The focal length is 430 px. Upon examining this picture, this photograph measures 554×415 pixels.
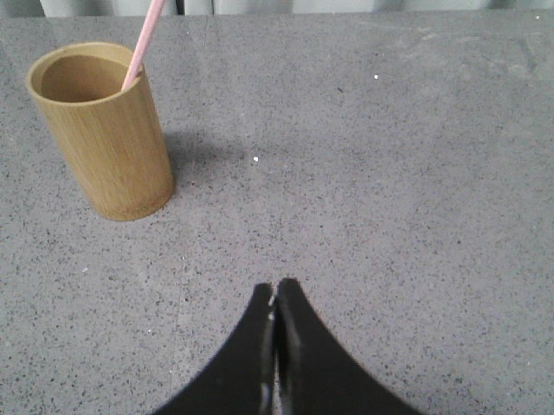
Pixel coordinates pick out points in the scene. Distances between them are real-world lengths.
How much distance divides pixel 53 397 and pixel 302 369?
282 millimetres

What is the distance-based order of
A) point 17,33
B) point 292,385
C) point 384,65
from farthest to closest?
1. point 17,33
2. point 384,65
3. point 292,385

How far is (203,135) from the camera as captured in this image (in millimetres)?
456

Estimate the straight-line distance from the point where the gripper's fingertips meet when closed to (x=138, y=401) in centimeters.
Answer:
21.9

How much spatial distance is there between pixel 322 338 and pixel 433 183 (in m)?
0.363

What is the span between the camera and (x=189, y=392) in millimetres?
67

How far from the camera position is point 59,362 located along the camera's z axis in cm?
30.2

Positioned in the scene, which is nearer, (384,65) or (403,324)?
(403,324)

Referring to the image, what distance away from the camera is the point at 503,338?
0.316 metres

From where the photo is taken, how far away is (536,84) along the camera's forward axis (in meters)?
0.520

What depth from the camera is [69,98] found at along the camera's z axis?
1.120ft

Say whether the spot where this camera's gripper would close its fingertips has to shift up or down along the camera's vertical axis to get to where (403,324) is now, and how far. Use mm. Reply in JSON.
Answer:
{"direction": "down", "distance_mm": 64}

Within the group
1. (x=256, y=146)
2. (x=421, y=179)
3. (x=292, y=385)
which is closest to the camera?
(x=292, y=385)

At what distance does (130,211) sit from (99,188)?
35 millimetres

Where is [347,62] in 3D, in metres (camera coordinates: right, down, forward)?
(0.094, -0.173, 0.548)

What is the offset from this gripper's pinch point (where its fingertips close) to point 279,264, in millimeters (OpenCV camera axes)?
(1, 24, 238)

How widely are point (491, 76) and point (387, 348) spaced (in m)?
0.387

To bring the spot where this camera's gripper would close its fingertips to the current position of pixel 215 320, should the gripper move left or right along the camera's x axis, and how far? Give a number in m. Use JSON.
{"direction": "left", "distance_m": 0.047}

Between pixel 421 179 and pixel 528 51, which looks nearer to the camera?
pixel 421 179

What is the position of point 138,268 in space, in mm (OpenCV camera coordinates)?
(-111, 58, 350)

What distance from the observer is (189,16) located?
61.6cm

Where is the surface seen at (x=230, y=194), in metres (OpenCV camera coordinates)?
(-0.041, -0.003, 0.403)

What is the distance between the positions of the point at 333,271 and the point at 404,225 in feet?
0.271

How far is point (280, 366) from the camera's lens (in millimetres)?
98

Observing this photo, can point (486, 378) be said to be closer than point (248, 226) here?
Yes

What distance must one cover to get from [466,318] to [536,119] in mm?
276

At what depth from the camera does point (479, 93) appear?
0.507 meters
